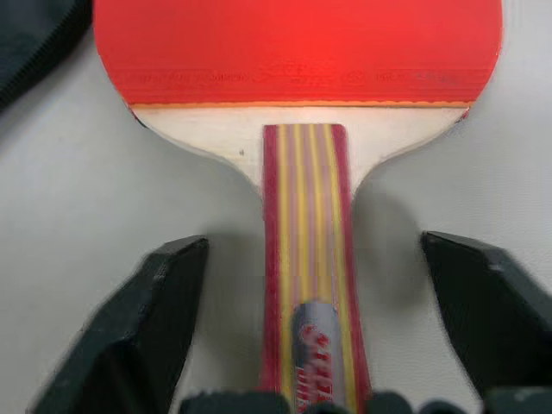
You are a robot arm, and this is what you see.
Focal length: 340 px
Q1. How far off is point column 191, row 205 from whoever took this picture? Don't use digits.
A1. Eleven centimetres

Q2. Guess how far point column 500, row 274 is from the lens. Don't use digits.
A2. Seven centimetres

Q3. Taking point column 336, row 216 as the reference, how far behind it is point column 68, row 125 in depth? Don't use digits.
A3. Two centimetres

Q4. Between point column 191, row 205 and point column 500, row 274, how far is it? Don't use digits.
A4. Eight centimetres

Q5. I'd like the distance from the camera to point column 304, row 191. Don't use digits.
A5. Nine centimetres

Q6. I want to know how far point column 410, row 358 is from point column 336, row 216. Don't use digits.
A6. Four centimetres

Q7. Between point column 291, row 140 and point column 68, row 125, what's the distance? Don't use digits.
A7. Eight centimetres

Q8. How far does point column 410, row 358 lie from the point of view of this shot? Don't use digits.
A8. Nine centimetres

